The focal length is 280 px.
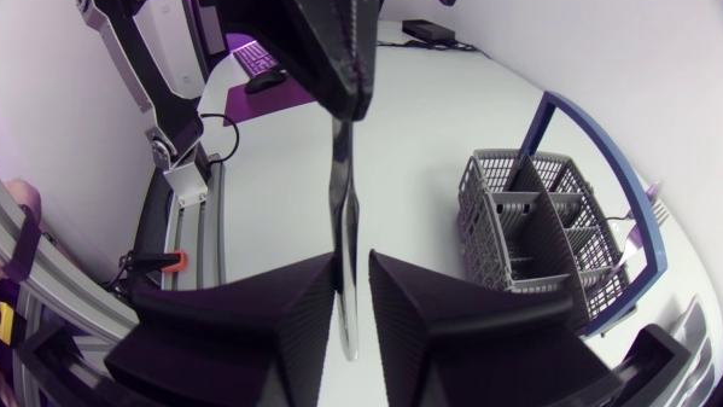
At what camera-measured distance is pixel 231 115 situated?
609 millimetres

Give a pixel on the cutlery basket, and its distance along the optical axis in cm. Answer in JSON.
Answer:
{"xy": [526, 224], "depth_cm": 27.9}

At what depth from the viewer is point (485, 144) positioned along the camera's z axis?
1.593 feet

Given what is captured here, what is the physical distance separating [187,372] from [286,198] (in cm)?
39.4

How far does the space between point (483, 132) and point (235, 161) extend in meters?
0.498

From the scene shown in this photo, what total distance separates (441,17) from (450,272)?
113.1cm

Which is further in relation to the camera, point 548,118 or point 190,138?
point 190,138

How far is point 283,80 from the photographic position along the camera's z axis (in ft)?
2.316

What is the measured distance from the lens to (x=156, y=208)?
1.445m

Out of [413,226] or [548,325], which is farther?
[413,226]

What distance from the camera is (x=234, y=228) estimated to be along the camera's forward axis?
38.1cm

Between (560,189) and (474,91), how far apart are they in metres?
0.439

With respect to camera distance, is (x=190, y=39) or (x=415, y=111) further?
(x=190, y=39)

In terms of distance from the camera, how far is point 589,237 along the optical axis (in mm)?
225

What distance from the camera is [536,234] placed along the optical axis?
0.849 ft

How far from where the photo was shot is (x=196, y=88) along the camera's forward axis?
229.0 centimetres

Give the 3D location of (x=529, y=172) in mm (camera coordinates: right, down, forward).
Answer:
(197, -34, 278)

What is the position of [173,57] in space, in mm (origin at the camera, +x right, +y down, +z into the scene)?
(-1854, -1401, 1937)
